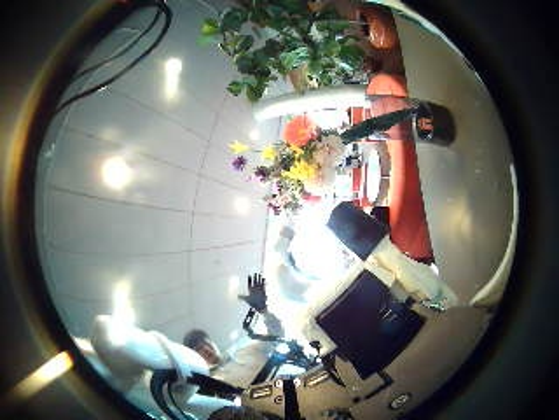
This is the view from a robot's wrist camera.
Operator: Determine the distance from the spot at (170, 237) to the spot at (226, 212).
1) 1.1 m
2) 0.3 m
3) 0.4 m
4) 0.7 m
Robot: 1
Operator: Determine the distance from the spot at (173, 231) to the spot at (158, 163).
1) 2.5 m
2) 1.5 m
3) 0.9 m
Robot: 3
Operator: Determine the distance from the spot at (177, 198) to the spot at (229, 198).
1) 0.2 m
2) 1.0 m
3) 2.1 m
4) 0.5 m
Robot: 2
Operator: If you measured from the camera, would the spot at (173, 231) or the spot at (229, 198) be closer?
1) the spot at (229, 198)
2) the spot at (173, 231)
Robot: 2
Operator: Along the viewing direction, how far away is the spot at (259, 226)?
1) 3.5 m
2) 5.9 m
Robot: 1
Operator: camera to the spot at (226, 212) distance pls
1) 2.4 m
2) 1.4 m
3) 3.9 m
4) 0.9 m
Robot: 1
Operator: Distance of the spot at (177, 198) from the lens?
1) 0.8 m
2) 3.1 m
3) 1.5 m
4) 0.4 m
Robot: 3
